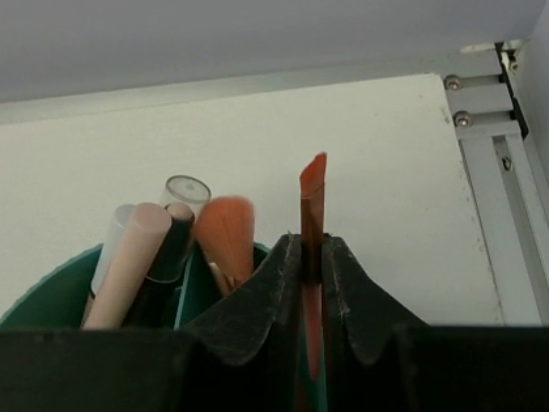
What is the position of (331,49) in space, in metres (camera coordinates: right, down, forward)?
(0.038, -0.105, 0.339)

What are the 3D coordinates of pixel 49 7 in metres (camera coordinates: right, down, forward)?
(-0.132, -0.116, 0.302)

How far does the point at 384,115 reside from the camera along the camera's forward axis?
31.3 centimetres

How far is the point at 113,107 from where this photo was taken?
351mm

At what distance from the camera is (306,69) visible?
13.74 inches

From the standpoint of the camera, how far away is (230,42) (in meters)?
0.332

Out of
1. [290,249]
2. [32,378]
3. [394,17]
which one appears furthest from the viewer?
[394,17]

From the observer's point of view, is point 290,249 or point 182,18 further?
point 182,18

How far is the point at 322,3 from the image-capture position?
0.999 feet

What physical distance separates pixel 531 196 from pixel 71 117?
29.6 cm

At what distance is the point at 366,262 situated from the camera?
0.915ft

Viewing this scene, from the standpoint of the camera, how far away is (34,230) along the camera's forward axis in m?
0.311

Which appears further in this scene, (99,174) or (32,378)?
(99,174)

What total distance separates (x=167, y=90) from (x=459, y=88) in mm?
198

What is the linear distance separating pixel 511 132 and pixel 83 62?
28.5 centimetres

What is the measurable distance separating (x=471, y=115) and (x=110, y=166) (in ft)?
0.762

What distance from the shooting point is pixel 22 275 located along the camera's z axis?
0.301m
